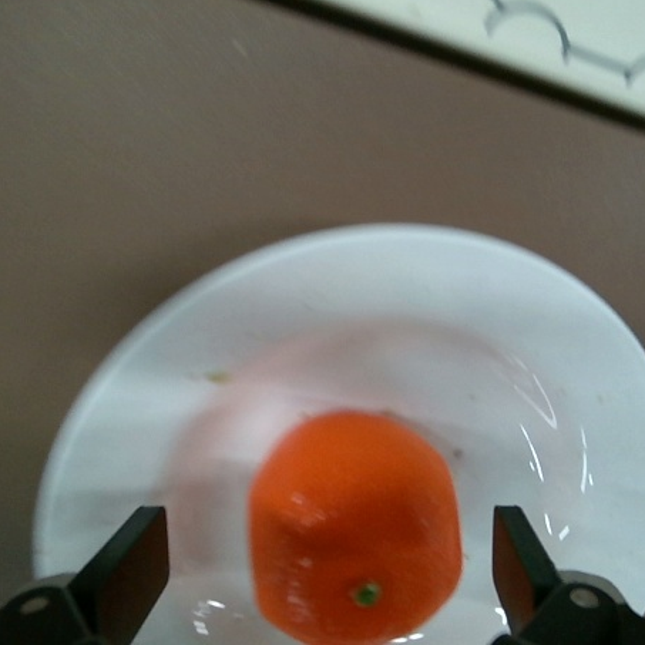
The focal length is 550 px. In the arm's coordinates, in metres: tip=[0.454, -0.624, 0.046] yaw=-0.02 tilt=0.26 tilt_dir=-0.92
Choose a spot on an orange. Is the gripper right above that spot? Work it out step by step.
Orange: pixel (355, 524)
Going straight down, the gripper lands at: (331, 517)
Offset right in the image ≈ 0.006 m
Offset up in the image ≈ 0.002 m
Image right, in the arm's axes = (cos(yaw), sin(yaw)) = (cos(-0.02), sin(-0.02)) = (1.000, -0.020)
Image up, in the arm's axes = (-sin(yaw), cos(yaw)) = (0.020, 1.000)
Move = offset right · image right + offset up · image up = 0.006 · (1.000, -0.020) + 0.002 · (0.020, 1.000) = (0.006, 0.002) m
Target = tip + move = (0.454, -0.624) + (0.006, 0.002) = (0.460, -0.622) m
Length of the move = √(0.006² + 0.002²) = 0.006 m
Lined up (within 0.02 m)? 0.006 < 0.02, so yes
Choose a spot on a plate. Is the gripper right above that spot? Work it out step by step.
Plate: pixel (476, 332)
Going straight down, the gripper lands at: (331, 517)
Offset right in the image ≈ 0.055 m
Offset up in the image ≈ 0.043 m
Image right, in the arm's axes = (cos(yaw), sin(yaw)) = (cos(-0.02), sin(-0.02)) = (1.000, -0.020)
Image up, in the arm's axes = (-sin(yaw), cos(yaw)) = (0.020, 1.000)
Move = offset right · image right + offset up · image up = 0.055 · (1.000, -0.020) + 0.043 · (0.020, 1.000) = (0.056, 0.042) m
Target = tip + move = (0.454, -0.624) + (0.056, 0.042) = (0.510, -0.582) m
Length of the move = √(0.056² + 0.042²) = 0.070 m
Lined up (within 0.02 m)? 0.070 ≥ 0.02, so no
